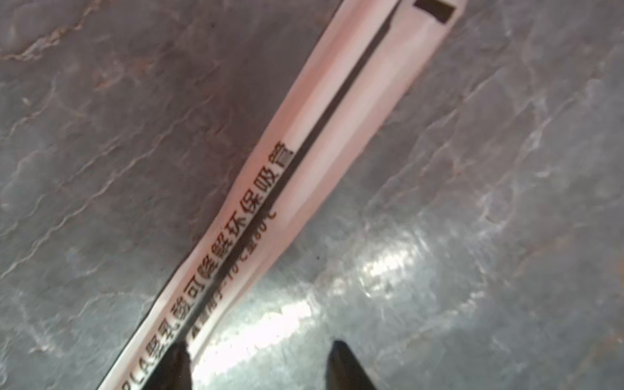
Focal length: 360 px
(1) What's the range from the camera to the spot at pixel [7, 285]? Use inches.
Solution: 4.1 inches
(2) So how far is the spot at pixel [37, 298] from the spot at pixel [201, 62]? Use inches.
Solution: 3.5 inches
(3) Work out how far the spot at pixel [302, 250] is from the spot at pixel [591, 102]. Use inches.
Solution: 3.7 inches
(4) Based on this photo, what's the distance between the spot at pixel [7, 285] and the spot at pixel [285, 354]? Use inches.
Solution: 3.7 inches
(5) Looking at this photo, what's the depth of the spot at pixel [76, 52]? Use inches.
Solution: 3.6 inches
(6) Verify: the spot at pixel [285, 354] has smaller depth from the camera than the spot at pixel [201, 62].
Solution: no
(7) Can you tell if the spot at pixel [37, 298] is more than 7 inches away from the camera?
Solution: no
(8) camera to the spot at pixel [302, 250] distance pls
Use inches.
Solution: 4.6 inches
